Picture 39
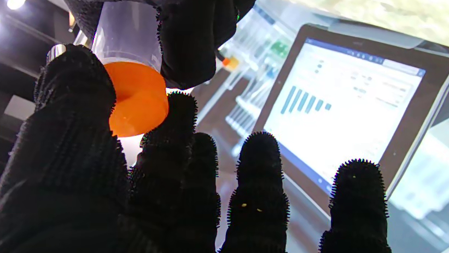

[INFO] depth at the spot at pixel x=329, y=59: 833mm.
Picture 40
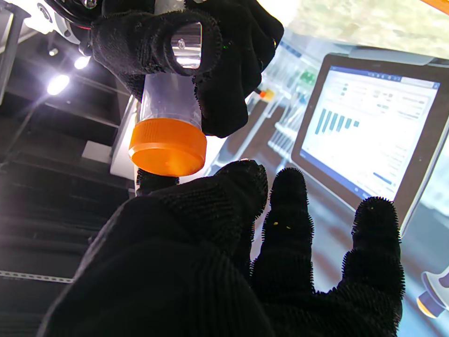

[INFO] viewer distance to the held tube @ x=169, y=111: 118mm.
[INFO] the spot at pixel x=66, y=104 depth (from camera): 4082mm.
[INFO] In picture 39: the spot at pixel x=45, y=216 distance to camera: 56mm.
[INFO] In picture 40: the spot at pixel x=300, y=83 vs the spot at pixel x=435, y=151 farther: The spot at pixel x=300, y=83.
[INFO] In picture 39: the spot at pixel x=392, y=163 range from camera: 632mm.
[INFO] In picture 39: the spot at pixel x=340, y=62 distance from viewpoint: 807mm.
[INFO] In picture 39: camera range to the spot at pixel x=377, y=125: 683mm.
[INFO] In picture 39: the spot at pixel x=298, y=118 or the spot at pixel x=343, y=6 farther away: The spot at pixel x=298, y=118.
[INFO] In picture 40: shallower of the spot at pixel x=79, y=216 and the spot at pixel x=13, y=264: The spot at pixel x=13, y=264.
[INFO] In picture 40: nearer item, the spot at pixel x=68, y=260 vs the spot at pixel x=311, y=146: The spot at pixel x=311, y=146.
